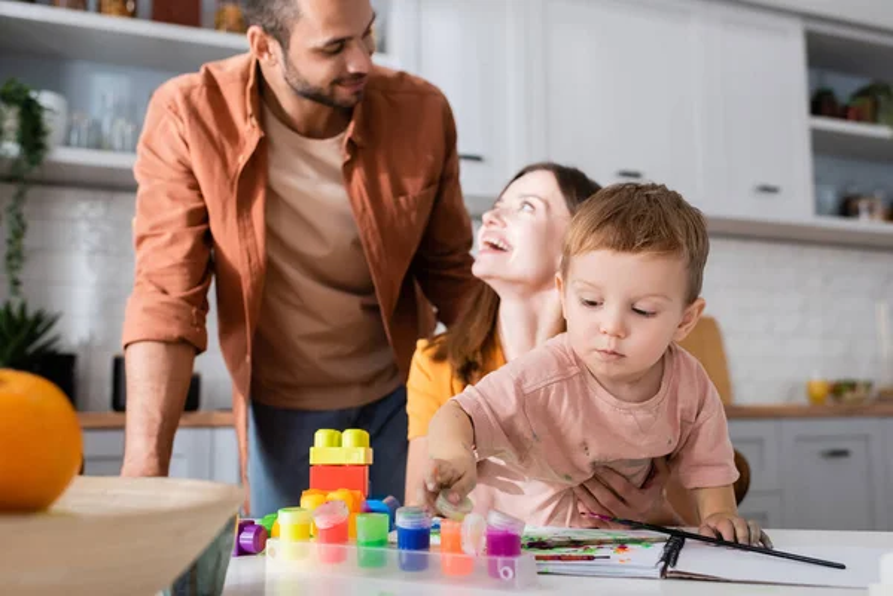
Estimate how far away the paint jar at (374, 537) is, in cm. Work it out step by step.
Edge pixels: (372, 512), (372, 568)
Real size across the view ≈ 4.8 cm
Size in pixels = 568 − 512 = 56 px
Focal length ≈ 840 px
Depth = focal length × real size / size in pixels = 840 × 4.8 / 56 = 72.0 cm
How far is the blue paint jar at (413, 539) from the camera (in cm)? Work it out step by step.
Edge pixels: (413, 506), (413, 571)
Real size across the view ≈ 5.5 cm
Size in pixels = 571 − 506 = 65 px
Depth = focal length × real size / size in pixels = 840 × 5.5 / 65 = 71.1 cm
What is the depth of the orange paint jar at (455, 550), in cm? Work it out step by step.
Edge pixels: (455, 521), (458, 577)
Real size across the view ≈ 4.7 cm
Size in pixels = √((458 − 455)² + (577 − 521)²) = 56 px
Depth = focal length × real size / size in pixels = 840 × 4.7 / 56 = 70.5 cm
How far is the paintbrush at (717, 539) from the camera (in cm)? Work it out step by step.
Edge pixels: (591, 516), (846, 566)
Real size across the view ≈ 25.4 cm
Size in pixels = √((846 − 591)² + (566 − 516)²) = 260 px
Depth = focal length × real size / size in pixels = 840 × 25.4 / 260 = 82.1 cm
